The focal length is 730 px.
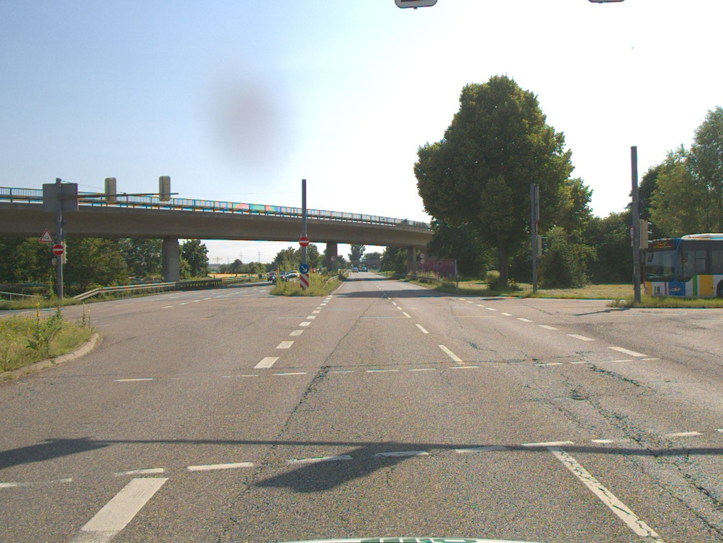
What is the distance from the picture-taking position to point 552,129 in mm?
53106

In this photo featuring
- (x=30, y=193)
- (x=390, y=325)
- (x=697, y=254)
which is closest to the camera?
(x=390, y=325)

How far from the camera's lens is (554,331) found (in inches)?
722

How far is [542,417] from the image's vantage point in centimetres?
759

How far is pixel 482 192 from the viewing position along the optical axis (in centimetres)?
4936

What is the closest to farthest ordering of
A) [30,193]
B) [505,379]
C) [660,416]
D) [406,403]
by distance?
[660,416]
[406,403]
[505,379]
[30,193]

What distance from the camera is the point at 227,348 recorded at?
14.5m

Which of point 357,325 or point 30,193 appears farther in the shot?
point 30,193

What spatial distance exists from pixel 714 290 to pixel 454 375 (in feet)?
86.9

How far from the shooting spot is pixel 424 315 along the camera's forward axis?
24779 mm

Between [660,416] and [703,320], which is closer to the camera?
[660,416]

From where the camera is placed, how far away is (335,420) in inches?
301

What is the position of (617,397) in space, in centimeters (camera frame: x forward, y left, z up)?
(885, -312, -146)

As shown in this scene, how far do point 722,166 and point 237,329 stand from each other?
135 ft

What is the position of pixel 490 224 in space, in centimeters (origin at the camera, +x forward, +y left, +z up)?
(5070, -903, 313)

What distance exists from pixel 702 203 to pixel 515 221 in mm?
13462

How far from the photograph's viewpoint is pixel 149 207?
64.2 meters

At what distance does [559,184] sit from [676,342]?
36009mm

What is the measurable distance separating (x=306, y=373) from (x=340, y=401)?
2.36m

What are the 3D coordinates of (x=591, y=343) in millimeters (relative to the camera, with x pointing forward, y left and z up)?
(15049, -4777, -1426)

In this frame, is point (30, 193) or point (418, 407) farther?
point (30, 193)

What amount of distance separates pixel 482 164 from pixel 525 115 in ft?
16.7

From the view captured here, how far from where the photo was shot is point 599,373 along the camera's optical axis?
35.3 feet
